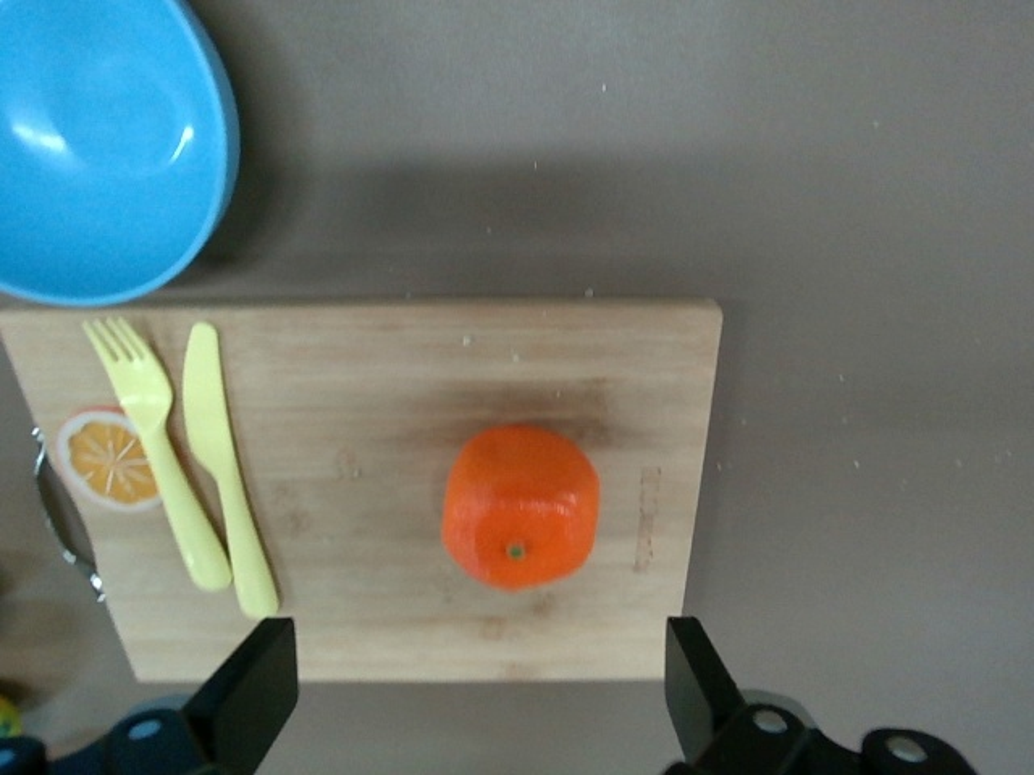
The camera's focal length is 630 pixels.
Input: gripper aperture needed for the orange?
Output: 6.9 cm.
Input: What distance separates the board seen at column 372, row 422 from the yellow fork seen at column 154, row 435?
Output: 10.4 cm.
